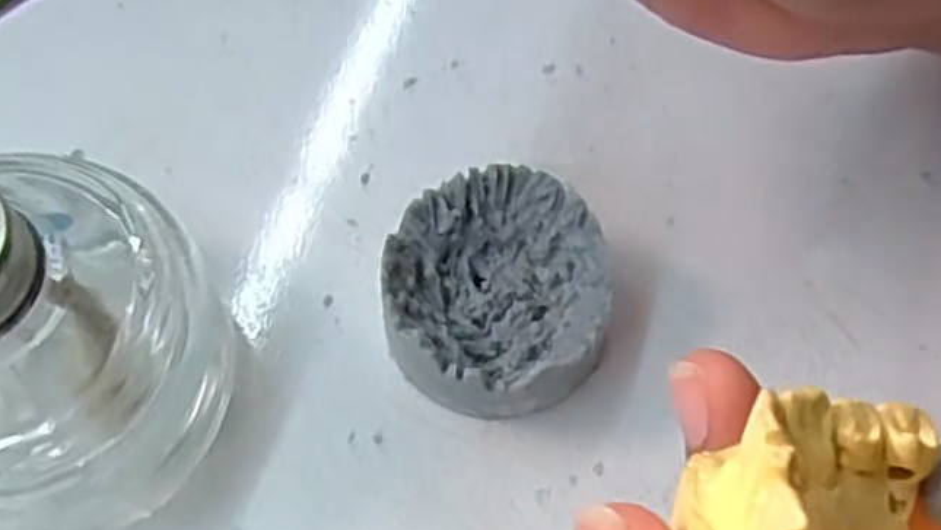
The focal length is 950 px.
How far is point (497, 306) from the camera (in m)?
0.202
